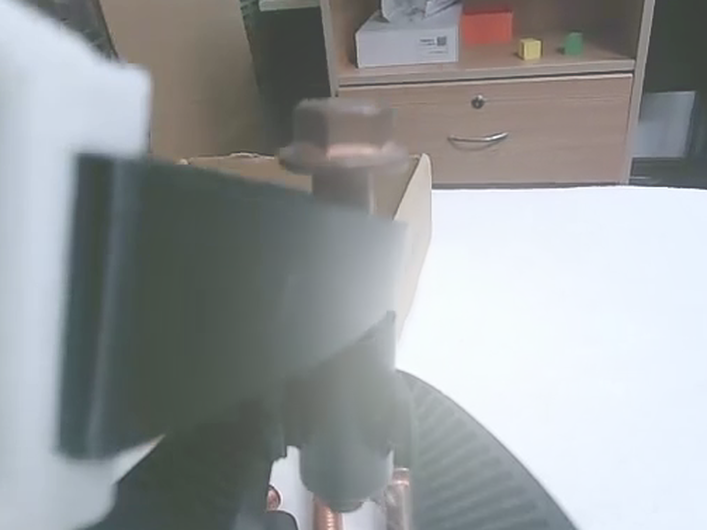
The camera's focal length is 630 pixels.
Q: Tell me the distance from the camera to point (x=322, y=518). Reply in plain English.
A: The camera depth at point (x=322, y=518) is 0.21 m.
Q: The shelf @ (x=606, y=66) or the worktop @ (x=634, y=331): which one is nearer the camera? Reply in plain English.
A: Between the shelf @ (x=606, y=66) and the worktop @ (x=634, y=331), the one closer to the camera is the worktop.
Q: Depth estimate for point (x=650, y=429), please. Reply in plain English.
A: The estimated depth of point (x=650, y=429) from the camera is 0.23 m.
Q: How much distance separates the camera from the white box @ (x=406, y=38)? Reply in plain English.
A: Looking through the camera, the white box @ (x=406, y=38) is about 1.14 m away.
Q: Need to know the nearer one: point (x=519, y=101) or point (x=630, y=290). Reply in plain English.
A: Comparing point (x=519, y=101) with point (x=630, y=290), the nearer to the camera is point (x=630, y=290).
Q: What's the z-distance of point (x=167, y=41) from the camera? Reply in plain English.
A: The camera is separated from point (x=167, y=41) by 1.21 m.
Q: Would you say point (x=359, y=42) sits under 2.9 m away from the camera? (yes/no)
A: Yes
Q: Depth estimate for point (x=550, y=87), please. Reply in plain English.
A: The distance between the lens and point (x=550, y=87) is 1.06 m.
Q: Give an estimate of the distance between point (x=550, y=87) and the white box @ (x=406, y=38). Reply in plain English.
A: The white box @ (x=406, y=38) lies at a distance from point (x=550, y=87) of about 0.27 m.
